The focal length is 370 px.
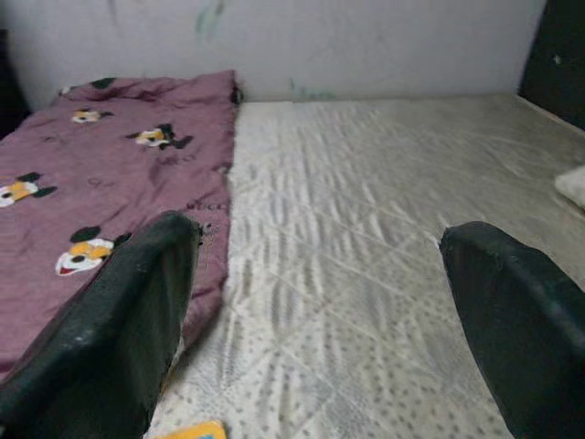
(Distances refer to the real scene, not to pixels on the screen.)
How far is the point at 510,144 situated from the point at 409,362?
84.1 cm

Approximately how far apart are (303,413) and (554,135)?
1.126m

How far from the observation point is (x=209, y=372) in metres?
0.480

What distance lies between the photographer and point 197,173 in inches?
34.41

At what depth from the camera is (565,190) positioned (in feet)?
2.592

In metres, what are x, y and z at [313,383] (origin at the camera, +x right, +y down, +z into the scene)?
(0.024, 0.215, 0.467)

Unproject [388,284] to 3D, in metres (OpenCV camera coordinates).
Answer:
(0.154, 0.115, 0.607)

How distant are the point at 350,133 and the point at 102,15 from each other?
915mm

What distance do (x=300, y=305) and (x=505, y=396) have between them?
50.6cm

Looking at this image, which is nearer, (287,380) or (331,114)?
(287,380)

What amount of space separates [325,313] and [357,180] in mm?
413

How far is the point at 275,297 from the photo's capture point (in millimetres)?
585

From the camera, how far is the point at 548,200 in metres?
0.816

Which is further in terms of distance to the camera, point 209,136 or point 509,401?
point 209,136

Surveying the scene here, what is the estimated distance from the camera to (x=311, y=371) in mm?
481

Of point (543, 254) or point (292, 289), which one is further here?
point (292, 289)

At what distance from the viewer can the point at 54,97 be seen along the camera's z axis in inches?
53.26

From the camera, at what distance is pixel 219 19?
1.245 meters

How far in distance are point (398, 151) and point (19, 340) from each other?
91.6 centimetres

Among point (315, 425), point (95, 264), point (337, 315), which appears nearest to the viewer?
point (315, 425)

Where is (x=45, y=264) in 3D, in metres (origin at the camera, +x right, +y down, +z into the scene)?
(-0.436, 0.087, 0.636)

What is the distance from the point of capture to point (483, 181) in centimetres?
88.6

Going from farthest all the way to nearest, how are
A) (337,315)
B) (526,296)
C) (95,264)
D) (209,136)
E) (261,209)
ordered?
(209,136), (261,209), (95,264), (337,315), (526,296)
